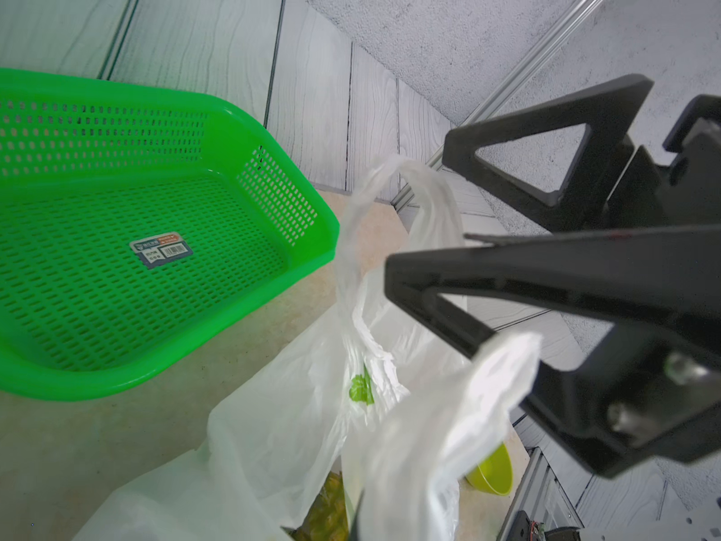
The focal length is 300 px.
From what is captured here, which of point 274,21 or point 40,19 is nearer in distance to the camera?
point 40,19

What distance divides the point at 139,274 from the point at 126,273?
1.0 centimetres

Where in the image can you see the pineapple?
(325, 510)

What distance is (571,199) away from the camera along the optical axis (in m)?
0.130

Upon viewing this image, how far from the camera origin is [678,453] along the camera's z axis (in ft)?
0.191

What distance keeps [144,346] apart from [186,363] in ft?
0.132

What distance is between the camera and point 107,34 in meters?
0.366

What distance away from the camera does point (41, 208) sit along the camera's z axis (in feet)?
1.058

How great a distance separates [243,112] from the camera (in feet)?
1.445

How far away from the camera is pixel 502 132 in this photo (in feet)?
0.405

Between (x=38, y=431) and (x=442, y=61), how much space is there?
74.2cm

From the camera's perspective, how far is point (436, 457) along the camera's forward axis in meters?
0.071

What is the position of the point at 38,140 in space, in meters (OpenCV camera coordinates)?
(-0.290, -0.109, 0.307)

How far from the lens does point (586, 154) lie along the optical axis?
4.68 inches

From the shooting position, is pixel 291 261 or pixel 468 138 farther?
pixel 291 261

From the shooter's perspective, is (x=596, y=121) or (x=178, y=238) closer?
(x=596, y=121)

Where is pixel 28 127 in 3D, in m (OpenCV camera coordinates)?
(-0.286, -0.115, 0.295)

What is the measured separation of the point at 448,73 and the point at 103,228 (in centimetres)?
64.3
